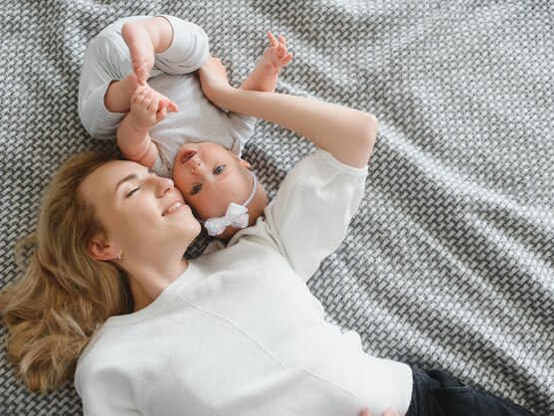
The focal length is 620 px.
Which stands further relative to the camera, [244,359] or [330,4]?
[330,4]

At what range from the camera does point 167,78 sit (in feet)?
4.09

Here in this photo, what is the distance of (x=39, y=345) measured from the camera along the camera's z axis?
1.12 m

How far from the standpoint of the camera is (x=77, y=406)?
1164mm

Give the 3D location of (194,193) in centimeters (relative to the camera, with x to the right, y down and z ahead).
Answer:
(-15, -3, 116)

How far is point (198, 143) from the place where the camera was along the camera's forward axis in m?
1.19

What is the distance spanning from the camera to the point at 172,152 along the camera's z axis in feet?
4.00

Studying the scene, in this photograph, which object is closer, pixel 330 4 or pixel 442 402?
pixel 442 402

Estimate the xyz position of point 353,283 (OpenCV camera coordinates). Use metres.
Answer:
(0.16, 0.15, 1.26)

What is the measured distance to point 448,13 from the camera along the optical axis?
55.2 inches

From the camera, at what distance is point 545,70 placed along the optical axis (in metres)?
1.39

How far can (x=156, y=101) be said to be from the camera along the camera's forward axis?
1.04 m

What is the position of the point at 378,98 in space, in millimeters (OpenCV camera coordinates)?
(221, -240, 1348)

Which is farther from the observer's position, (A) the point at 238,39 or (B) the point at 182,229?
(A) the point at 238,39

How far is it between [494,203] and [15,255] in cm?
97

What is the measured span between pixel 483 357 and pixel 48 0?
3.86 ft

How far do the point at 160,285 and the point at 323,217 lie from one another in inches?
13.0

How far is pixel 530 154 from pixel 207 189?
0.70 m

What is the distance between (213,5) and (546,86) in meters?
0.76

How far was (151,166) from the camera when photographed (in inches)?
47.1

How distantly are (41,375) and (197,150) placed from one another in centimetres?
50
